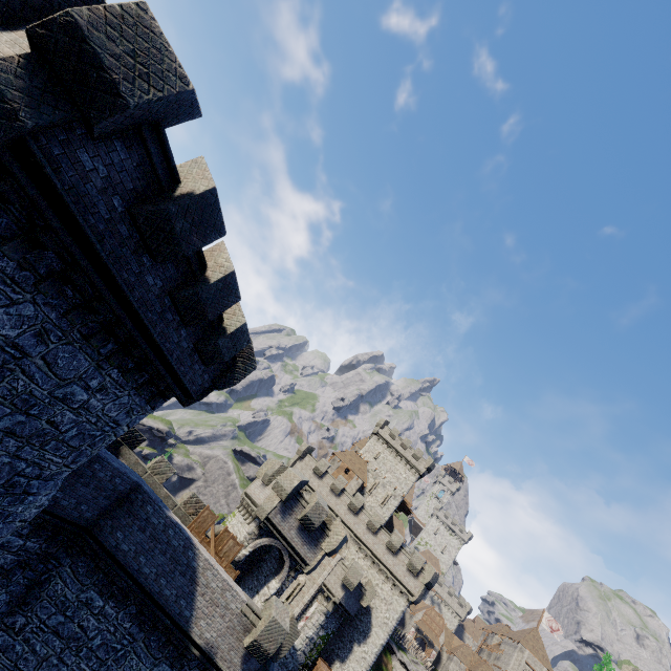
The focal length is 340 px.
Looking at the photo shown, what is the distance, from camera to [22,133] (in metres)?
4.93

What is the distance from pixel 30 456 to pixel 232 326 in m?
6.57

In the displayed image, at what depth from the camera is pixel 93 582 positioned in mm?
15305

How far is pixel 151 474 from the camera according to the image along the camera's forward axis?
2002cm

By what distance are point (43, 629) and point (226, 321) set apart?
15952 millimetres

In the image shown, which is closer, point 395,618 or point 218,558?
point 218,558

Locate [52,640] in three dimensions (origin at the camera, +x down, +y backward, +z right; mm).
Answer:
(13064, -14391, -12120)

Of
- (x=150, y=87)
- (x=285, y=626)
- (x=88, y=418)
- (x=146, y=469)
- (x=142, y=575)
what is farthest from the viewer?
(x=146, y=469)

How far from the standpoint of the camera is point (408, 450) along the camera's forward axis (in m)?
57.8

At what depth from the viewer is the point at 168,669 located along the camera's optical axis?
627 inches

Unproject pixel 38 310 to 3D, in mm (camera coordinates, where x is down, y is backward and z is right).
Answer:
(-527, -7176, -6357)

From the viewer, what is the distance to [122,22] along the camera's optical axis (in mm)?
5211

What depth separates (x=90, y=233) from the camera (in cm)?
649

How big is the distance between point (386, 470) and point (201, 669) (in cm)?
4279

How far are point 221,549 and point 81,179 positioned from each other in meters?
21.9

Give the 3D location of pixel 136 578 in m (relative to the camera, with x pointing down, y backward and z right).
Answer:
(11.28, -15.59, -9.23)

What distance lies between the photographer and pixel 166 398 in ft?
41.1

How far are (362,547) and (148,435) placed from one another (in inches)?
2048

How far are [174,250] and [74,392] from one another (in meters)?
5.19

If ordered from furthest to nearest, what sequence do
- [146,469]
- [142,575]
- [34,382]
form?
[146,469], [142,575], [34,382]

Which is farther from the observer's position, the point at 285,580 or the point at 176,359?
the point at 285,580

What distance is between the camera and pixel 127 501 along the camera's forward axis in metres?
16.0

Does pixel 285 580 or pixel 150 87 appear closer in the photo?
pixel 150 87
